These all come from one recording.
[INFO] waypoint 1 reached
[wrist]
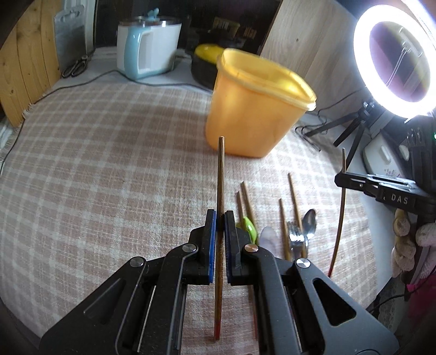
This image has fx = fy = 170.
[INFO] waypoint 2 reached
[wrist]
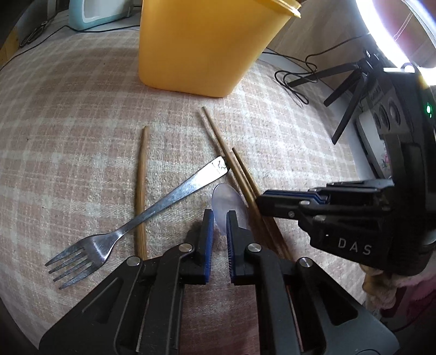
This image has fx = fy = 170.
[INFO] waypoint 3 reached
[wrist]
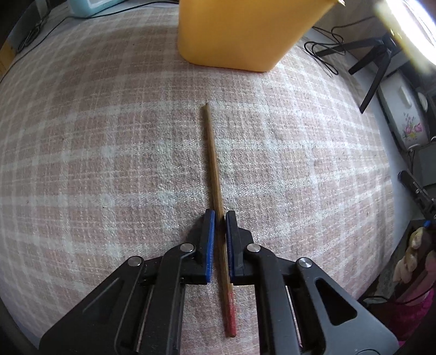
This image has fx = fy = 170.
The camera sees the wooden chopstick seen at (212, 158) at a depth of thirteen centimetres.
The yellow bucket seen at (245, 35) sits eleven centimetres from the camera.
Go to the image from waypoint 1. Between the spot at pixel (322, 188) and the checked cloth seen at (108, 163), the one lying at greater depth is the spot at pixel (322, 188).
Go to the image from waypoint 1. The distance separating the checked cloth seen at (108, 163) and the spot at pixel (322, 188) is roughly thirty-nine centimetres.
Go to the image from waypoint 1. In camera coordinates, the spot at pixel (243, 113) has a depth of twenty centimetres.
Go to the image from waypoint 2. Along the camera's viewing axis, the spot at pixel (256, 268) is seven centimetres out.
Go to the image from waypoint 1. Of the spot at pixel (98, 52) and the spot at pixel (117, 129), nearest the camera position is the spot at pixel (117, 129).
